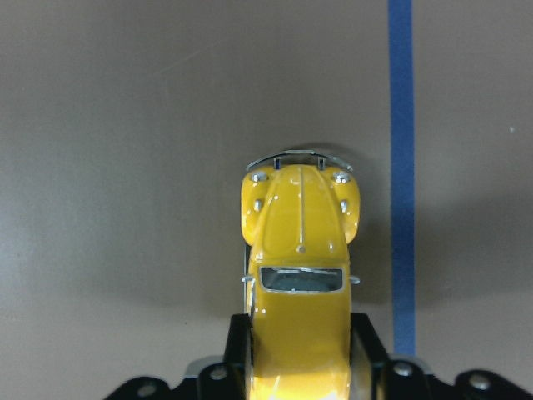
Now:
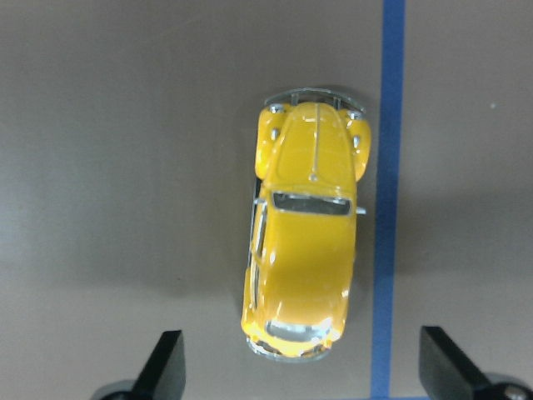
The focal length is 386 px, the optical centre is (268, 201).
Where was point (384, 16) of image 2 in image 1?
[391, 41]
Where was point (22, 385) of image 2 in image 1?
out of view
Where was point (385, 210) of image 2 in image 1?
[402, 244]
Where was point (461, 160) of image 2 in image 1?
[481, 188]
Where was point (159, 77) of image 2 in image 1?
[158, 116]
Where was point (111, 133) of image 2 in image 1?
[110, 175]
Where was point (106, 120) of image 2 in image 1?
[105, 162]
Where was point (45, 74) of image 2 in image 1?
[41, 117]
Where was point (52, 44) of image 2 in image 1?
[47, 87]
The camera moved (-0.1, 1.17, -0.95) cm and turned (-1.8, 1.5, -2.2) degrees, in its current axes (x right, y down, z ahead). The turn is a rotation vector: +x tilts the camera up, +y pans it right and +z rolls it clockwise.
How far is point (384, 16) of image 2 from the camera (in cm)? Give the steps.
In image 1: (391, 41)
Lens distortion: small
Corrected for the turn = (391, 41) rotated by (1.8, -1.5, 2.2) degrees = (388, 33)
Parallax in y = 33 - 16 = 17 px
Pixels from centre = 33 - 201 = -168 px
Depth = (focal length × move down - pixels from centre × move ahead) / parallax = (386 × 1.17 - (-168) × (-0.95)) / 17 = (451.62 - 159.6) / 17 = 292.02 / 17 = 17.2 cm
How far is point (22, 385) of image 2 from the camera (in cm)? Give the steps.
In image 1: out of view, so can't triangulate
Depth by eye ≈ 19.7 cm
